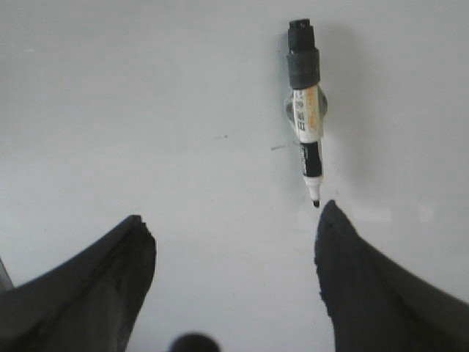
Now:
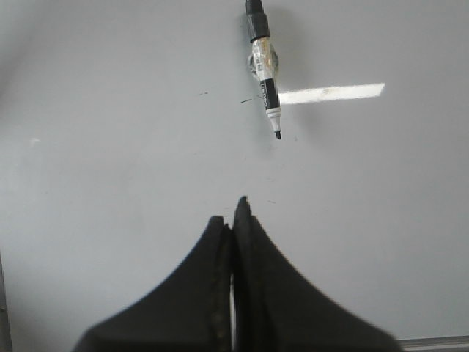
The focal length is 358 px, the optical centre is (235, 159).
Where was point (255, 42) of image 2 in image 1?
[298, 91]
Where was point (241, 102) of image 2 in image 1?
[271, 149]
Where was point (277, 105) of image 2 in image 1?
[319, 174]
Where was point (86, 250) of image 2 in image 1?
hidden
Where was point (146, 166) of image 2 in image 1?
[156, 211]
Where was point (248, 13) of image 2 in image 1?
[292, 48]
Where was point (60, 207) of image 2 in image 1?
[64, 243]
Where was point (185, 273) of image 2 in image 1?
on the gripper
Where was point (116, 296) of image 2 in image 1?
hidden
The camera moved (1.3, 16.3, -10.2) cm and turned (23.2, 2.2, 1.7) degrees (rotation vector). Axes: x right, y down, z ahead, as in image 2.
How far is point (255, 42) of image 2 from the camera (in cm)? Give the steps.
Same point in image 1: (298, 91)
Lens distortion: small
Without the rotation = (298, 91) rotated by (-23.2, -2.2, -1.7) degrees = (284, 236)
Parallax in y = 236 - 42 = 194 px
Pixels from centre = 236 - 159 = 77 px
Depth = (focal length × move down - pixels from centre × move ahead) / parallax = (358 × 16.3 - 77 × (-10.2)) / 194 = (5835.4 - (-785.4)) / 194 = 6620.8 / 194 = 34.1 cm
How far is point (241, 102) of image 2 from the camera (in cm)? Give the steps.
Same point in image 1: (271, 149)
Lens distortion: small
Without the rotation = (271, 149) rotated by (-23.2, -2.2, -1.7) degrees = (261, 300)
Parallax in y = 300 - 102 = 198 px
Pixels from centre = 300 - 159 = 141 px
Depth = (focal length × move down - pixels from centre × move ahead) / parallax = (358 × 16.3 - 141 × (-10.2)) / 198 = (5835.4 - (-1438.2)) / 198 = 7273.6 / 198 = 36.7 cm
